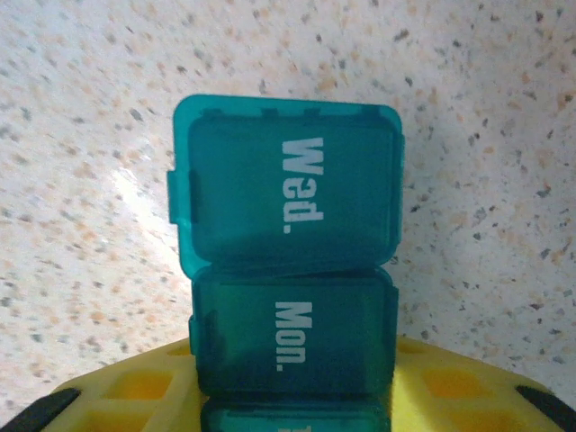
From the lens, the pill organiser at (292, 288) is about 2.6 inches away.
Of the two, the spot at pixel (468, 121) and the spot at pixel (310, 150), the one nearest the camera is the spot at pixel (310, 150).
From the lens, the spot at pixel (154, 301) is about 4.5 inches away.
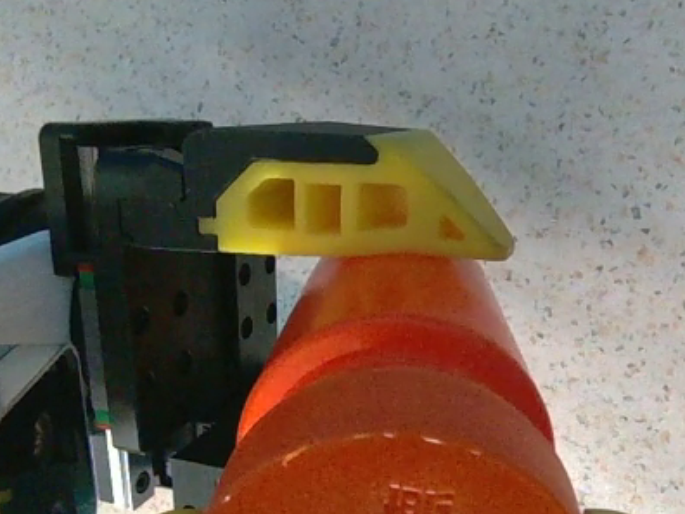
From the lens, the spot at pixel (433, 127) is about 11.6 inches away.
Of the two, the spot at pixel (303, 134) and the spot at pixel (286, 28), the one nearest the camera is the spot at pixel (303, 134).
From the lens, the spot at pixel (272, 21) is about 13.2 inches away.
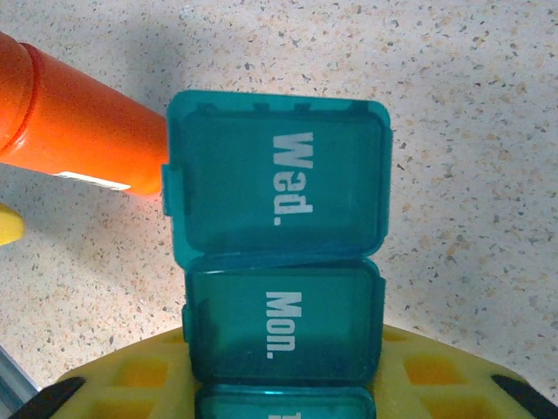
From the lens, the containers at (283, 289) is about 2.7 inches away.
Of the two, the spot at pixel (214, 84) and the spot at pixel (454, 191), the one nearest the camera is the spot at pixel (454, 191).
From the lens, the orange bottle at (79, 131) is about 6.0 inches away.
